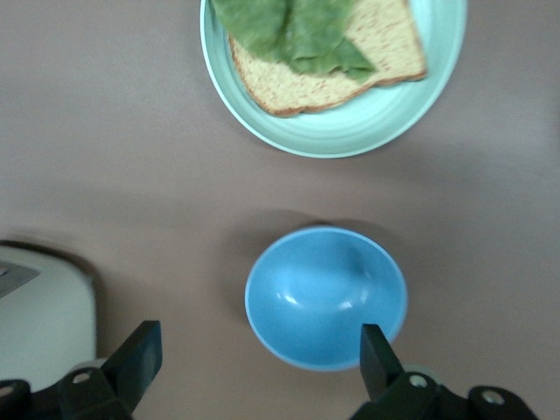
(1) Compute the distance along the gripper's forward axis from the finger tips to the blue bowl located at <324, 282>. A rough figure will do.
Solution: 17 cm.
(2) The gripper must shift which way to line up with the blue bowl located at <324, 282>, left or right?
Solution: I'd say right.
